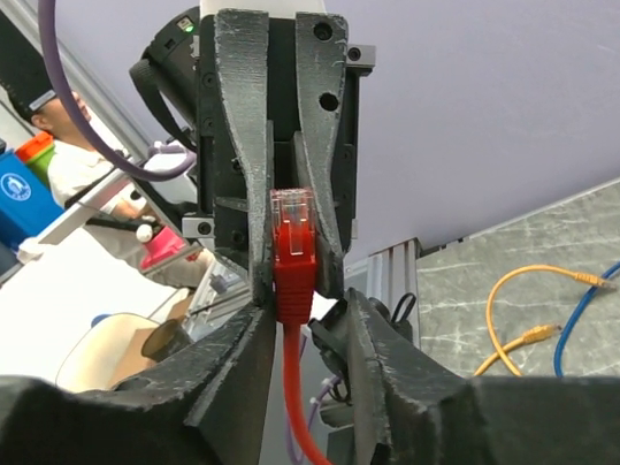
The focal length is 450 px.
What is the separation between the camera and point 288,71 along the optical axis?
0.178 metres

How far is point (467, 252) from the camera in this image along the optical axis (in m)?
0.688

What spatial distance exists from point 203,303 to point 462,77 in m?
0.754

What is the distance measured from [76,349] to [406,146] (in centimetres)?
113.9

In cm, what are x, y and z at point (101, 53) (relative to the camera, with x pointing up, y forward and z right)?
(26.4, 68.1, -30.7)

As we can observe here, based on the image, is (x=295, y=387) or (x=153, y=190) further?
(x=153, y=190)

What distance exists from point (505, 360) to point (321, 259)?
0.452 meters

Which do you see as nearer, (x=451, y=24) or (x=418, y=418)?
(x=418, y=418)

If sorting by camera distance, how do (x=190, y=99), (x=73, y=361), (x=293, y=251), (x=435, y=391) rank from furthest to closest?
(x=73, y=361), (x=190, y=99), (x=293, y=251), (x=435, y=391)

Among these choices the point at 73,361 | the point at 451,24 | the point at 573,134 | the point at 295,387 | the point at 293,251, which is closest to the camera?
the point at 293,251

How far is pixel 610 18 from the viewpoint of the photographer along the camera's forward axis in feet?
1.829

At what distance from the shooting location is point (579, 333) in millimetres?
478

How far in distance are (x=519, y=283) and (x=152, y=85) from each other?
50.6cm

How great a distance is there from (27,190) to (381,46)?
244.6 centimetres

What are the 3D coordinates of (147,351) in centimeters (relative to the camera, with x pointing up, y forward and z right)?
(-21.9, 83.3, -29.7)

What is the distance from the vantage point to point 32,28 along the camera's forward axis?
2.177ft

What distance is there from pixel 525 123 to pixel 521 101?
34 mm

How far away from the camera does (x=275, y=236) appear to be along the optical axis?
12.8cm

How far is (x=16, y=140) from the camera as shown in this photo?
9.405 feet

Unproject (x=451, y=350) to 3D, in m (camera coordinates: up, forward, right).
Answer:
(-0.149, 0.561, 0.179)

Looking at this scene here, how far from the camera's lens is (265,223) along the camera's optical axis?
133 mm

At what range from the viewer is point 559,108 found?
62.6 cm

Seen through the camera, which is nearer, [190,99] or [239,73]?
[239,73]
